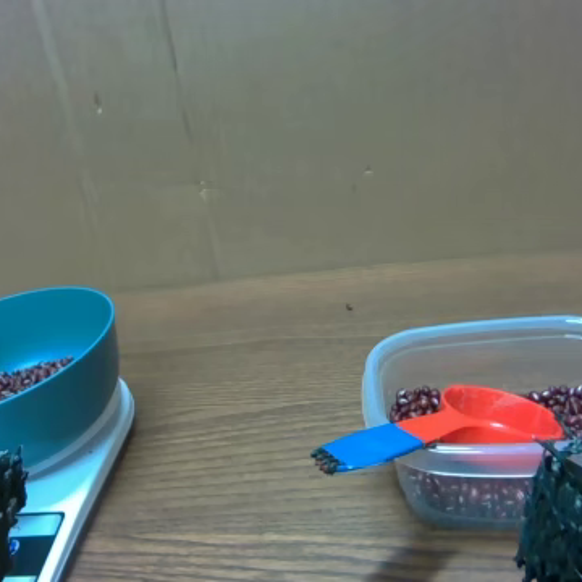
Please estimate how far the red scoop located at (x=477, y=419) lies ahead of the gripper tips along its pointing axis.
Approximately 0.155 m.
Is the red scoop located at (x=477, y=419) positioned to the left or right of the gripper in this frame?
Right.
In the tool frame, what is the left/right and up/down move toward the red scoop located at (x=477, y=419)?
Right: 0.106 m / down: 0.109 m.
